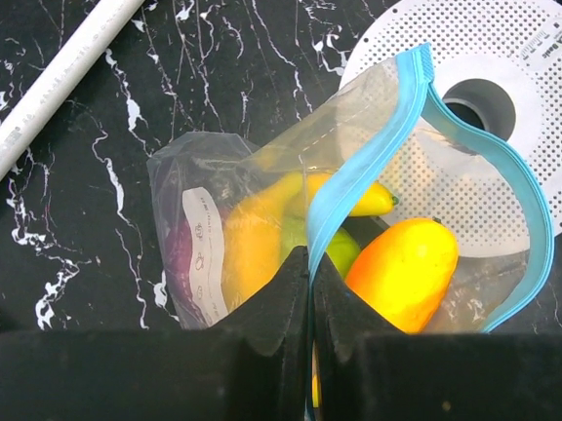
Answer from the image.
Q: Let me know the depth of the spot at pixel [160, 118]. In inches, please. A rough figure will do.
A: 15 inches
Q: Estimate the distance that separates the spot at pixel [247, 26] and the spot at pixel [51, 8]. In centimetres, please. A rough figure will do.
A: 18 centimetres
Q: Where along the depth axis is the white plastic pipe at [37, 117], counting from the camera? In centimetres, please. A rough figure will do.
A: 37 centimetres
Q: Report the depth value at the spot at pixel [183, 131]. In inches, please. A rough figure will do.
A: 15 inches
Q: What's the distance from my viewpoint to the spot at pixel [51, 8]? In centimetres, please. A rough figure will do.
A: 40 centimetres
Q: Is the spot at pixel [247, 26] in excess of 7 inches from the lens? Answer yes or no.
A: yes
